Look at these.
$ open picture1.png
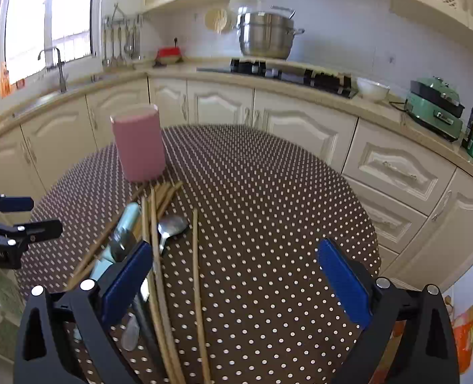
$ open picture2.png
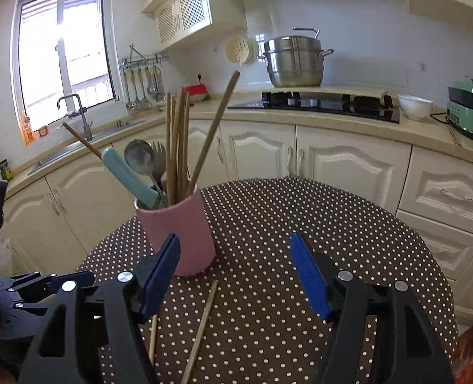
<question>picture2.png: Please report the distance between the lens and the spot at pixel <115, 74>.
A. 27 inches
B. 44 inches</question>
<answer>B. 44 inches</answer>
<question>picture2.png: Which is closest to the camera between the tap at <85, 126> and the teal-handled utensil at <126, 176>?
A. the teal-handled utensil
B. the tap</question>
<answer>A. the teal-handled utensil</answer>
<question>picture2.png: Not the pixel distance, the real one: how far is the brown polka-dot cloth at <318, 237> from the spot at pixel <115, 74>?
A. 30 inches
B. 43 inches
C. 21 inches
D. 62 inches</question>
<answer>D. 62 inches</answer>
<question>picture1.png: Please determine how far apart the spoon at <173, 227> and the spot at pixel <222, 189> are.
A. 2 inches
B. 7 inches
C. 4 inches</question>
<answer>C. 4 inches</answer>
